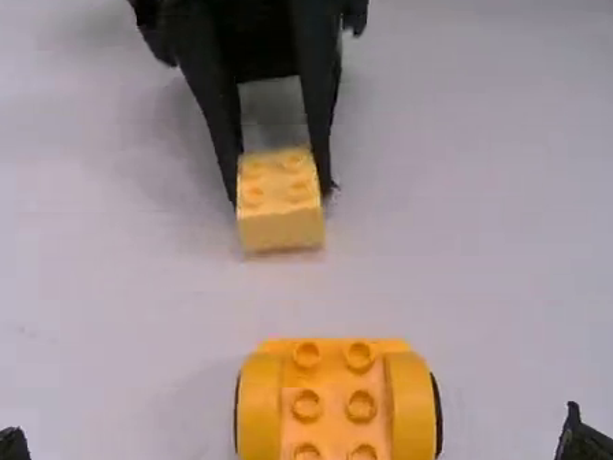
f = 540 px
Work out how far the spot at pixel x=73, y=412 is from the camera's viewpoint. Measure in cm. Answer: 17.9 cm
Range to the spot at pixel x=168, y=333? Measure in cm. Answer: 19.9 cm
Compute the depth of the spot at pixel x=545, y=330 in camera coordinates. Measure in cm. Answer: 19.7 cm
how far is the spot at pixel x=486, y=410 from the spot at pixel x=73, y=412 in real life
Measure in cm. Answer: 14.2 cm
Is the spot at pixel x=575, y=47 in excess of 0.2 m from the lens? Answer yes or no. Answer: yes
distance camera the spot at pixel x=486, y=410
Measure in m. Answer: 0.178 m
